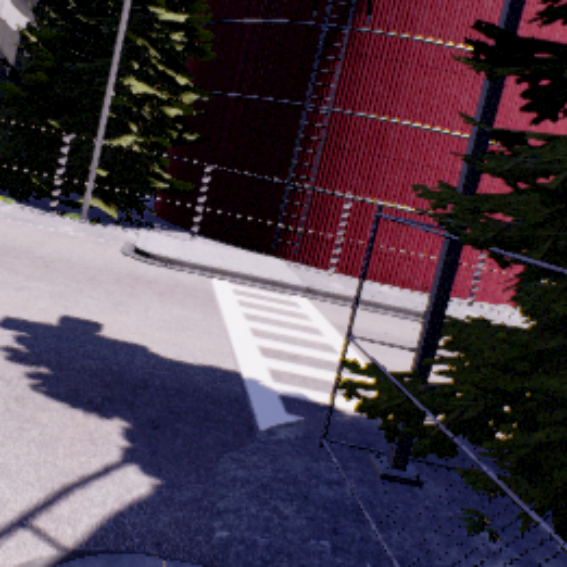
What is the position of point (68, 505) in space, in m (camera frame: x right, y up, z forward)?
(-2.04, -2.06, 6.52)

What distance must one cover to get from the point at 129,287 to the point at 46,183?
11.4 m

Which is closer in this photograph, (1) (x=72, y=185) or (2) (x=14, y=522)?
(2) (x=14, y=522)

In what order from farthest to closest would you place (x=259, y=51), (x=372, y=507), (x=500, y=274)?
(x=500, y=274) > (x=259, y=51) > (x=372, y=507)

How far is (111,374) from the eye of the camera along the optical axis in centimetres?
1023

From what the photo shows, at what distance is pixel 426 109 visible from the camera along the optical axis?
26598 millimetres

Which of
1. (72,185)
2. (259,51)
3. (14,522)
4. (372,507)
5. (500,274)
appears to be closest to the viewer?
(14,522)

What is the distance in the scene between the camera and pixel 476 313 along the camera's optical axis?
1016 inches

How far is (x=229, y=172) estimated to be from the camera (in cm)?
2854

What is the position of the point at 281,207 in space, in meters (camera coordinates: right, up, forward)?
(-0.20, 3.03, 27.11)

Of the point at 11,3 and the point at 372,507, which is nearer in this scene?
the point at 372,507

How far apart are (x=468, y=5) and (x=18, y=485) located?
24.8 meters

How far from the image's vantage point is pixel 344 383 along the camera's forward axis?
7.14 meters

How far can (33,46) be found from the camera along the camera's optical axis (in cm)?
2562

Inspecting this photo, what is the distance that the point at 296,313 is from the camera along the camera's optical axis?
18.3m

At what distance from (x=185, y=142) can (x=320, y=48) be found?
6.96 meters

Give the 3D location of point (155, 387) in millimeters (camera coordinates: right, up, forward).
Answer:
(-1914, -1493, 10204)

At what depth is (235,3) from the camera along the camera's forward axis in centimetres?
2860

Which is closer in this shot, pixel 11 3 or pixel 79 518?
pixel 79 518

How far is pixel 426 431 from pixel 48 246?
14582mm

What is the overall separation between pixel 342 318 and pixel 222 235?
35.0 feet

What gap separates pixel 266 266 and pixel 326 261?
4315 mm

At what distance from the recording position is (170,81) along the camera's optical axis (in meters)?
27.6
